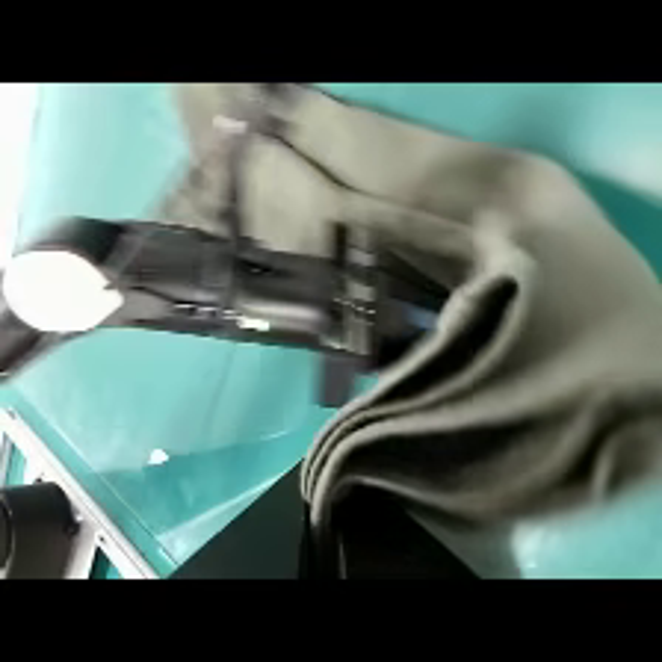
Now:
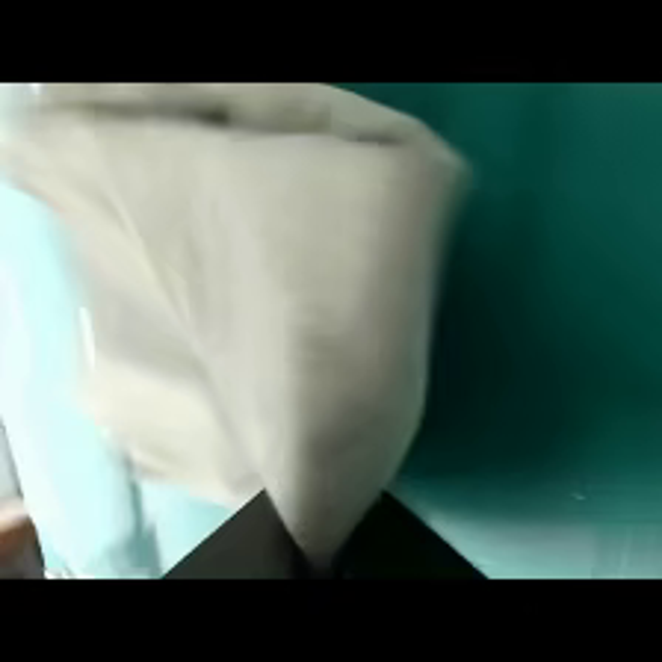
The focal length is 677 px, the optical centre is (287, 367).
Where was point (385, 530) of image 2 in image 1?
on the gripper
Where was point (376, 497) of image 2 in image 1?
on the gripper
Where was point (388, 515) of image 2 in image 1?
on the gripper
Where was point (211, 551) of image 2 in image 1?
on the gripper
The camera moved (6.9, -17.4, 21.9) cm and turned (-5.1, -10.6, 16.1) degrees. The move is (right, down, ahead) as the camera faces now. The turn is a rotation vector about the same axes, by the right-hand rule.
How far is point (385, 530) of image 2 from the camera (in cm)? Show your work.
Same point in image 1: it moves with the camera, so can't triangulate
Depth by eye ≈ 12.4 cm
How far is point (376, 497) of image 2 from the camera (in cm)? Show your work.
Same point in image 1: it moves with the camera, so can't triangulate
Depth by eye ≈ 14.0 cm
